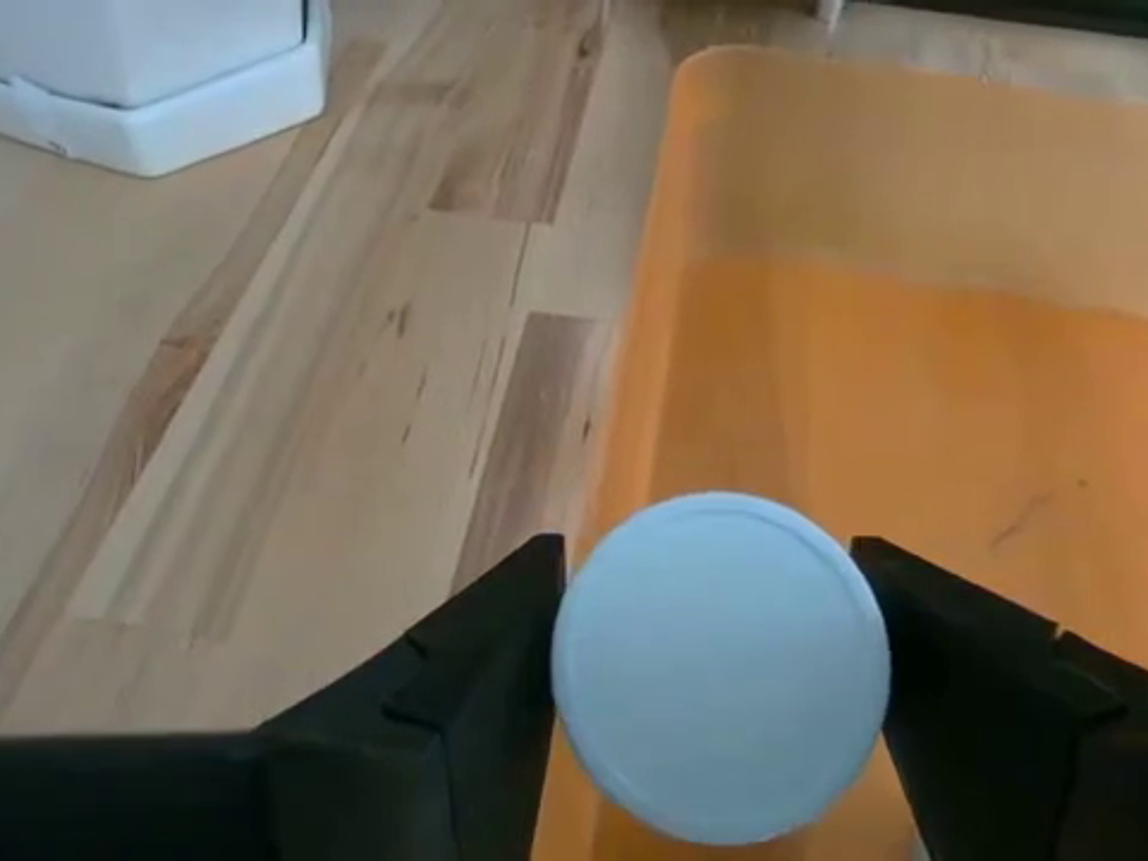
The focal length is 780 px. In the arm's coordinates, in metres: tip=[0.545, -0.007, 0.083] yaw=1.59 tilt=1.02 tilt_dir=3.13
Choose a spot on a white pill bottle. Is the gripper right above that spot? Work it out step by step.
White pill bottle: at (721, 666)
Where the gripper would land: (672, 738)
Offset right in the picture ≈ -0.003 m
Offset up in the picture ≈ -0.022 m (measured in the arm's xy plane; from this camera angle, the point appears above the landing spot)
Picture right, in the arm's axes = (cos(yaw), sin(yaw)) = (cos(1.59), sin(1.59)) = (-0.019, 1.000)
Picture up, in the arm's axes = (-sin(yaw), cos(yaw)) = (-1.000, -0.019)
Move = offset right · picture right + offset up · picture up = -0.003 · (-0.019, 1.000) + (-0.022) · (-1.000, -0.019) = (0.022, -0.003) m
Target = tip + move = (0.545, -0.007) + (0.022, -0.003) = (0.567, -0.010) m
Distance to move = √(0.022² + (-0.003)²) = 0.022 m
Lined up (within 0.02 m)? 0.022 ≥ 0.02, so no
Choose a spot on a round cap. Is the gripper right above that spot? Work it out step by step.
Round cap: at (721, 575)
Where the gripper would land: (672, 738)
Offset right in the picture ≈ -0.003 m
Offset up in the picture ≈ -0.013 m (measured in the arm's xy plane; from this camera angle, the point appears above the landing spot)
Picture right, in the arm's axes = (cos(yaw), sin(yaw)) = (cos(1.59), sin(1.59)) = (-0.019, 1.000)
Picture up, in the arm's axes = (-sin(yaw), cos(yaw)) = (-1.000, -0.019)
Move = offset right · picture right + offset up · picture up = -0.003 · (-0.019, 1.000) + (-0.013) · (-1.000, -0.019) = (0.013, -0.003) m
Target = tip + move = (0.545, -0.007) + (0.013, -0.003) = (0.558, -0.010) m
Distance to move = √(0.013² + (-0.003)²) = 0.013 m
Lined up (within 0.02 m)? 0.013 < 0.02, so yes
